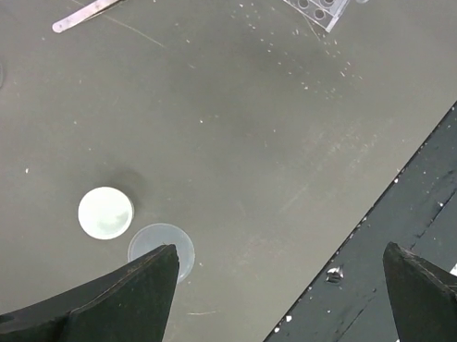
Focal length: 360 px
If this photo were printed on thin paper and viewed from the front, which side would the tiny white round cup at (105, 212) be on, right or left?
left

Which half of the photo, right or left, would you crop off to keep the thin metal rod at (87, 14)?
right

If I draw an arrow from the thin metal rod at (87, 14) to the gripper, does it point left or right?
right

If x were measured rightward from the left edge, which of the tiny white round cup at (105, 212) and the image centre would have the higher x, the object or the centre?
the centre

If you crop this photo from the top edge downward, is the thin metal rod at (87, 14) the last of the two to be cut away, compared with the tiny white round cup at (105, 212)?
no

